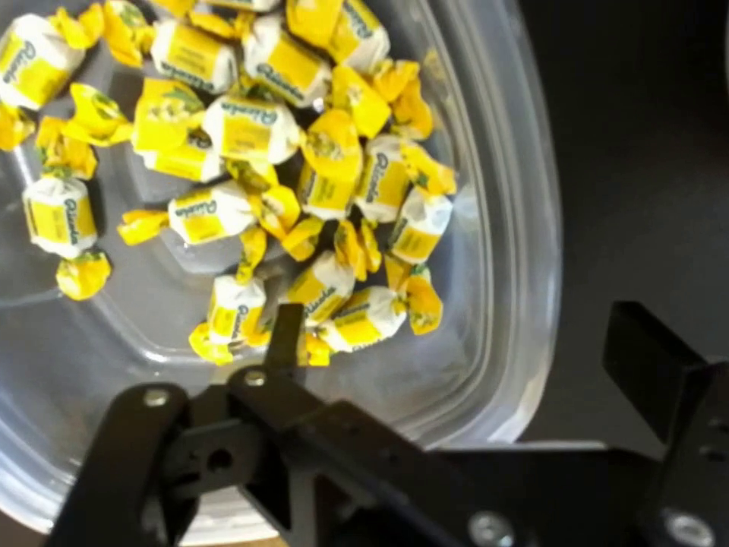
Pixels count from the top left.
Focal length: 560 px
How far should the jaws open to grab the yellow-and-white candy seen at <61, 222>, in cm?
1.9 centimetres

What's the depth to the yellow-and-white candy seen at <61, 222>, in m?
0.165 metres

